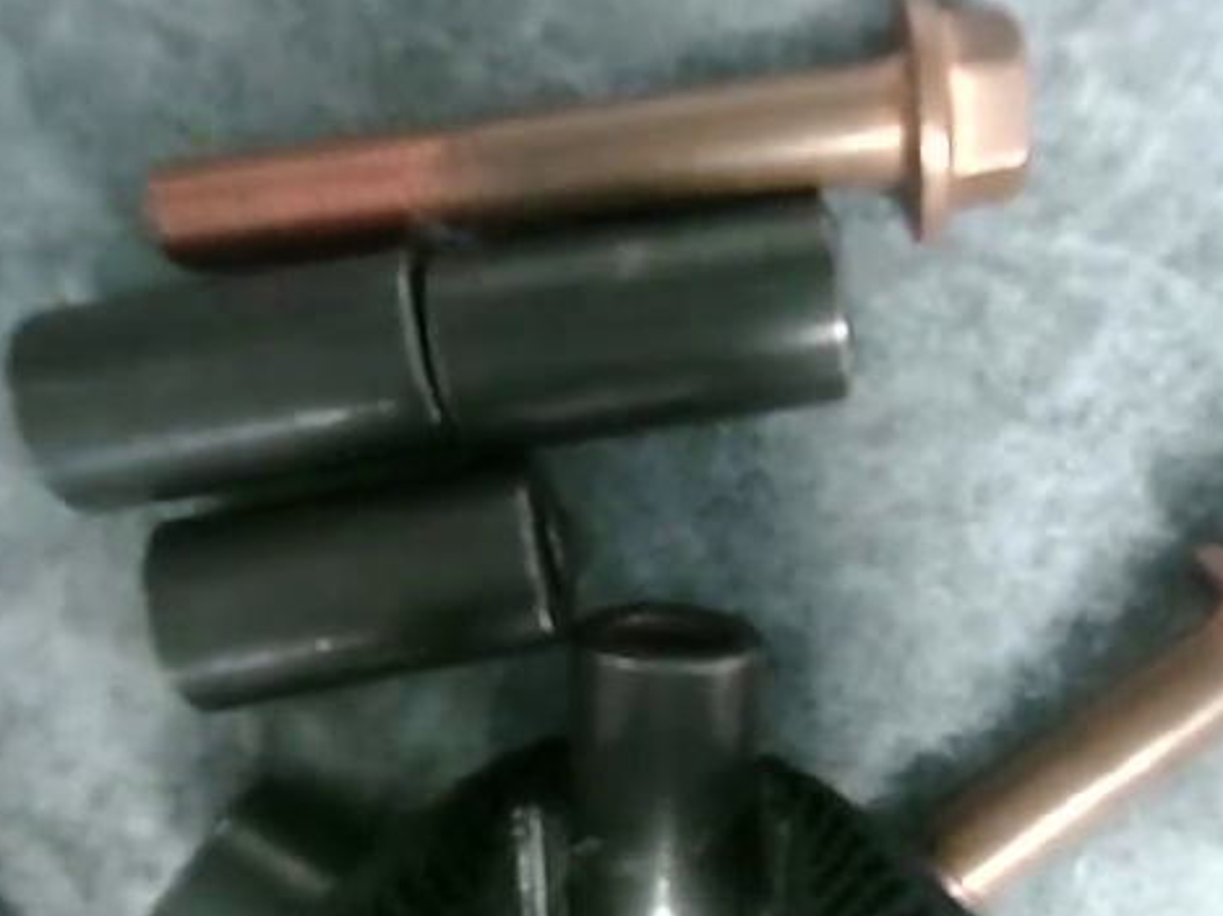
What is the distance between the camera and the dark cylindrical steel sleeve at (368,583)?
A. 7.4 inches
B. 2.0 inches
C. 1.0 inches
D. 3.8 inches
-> D
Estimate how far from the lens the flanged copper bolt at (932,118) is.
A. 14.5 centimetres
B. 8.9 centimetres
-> B
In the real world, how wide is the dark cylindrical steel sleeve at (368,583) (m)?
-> 0.015 metres
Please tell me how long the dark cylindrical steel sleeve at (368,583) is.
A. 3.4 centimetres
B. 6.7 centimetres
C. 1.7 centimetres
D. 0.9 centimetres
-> A
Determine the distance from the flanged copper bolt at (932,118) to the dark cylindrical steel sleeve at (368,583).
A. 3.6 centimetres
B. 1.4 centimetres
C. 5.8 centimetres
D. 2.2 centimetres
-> C
